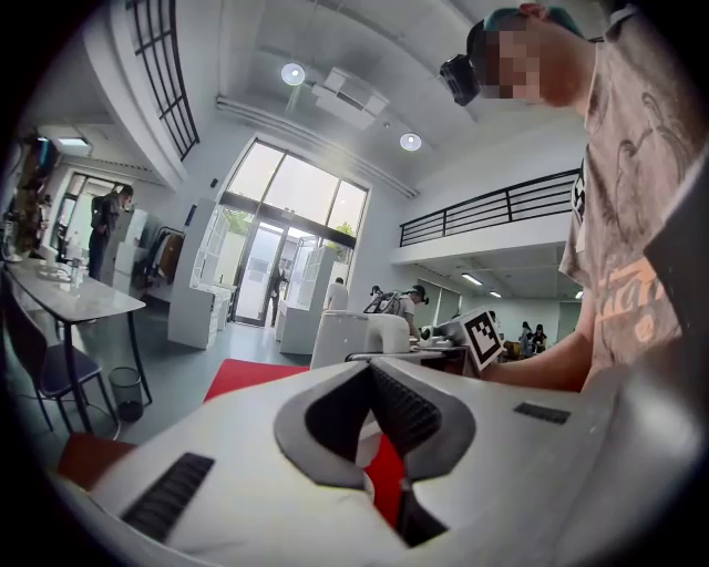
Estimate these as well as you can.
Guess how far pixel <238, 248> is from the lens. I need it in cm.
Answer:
about 290.8 cm
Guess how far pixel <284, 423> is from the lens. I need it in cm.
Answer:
about 4.6 cm
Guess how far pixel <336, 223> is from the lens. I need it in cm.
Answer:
about 373.1 cm
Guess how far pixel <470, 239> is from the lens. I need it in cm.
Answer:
about 281.2 cm
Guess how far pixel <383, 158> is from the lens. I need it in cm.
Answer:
about 376.5 cm
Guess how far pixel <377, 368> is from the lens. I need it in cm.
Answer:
about 9.6 cm
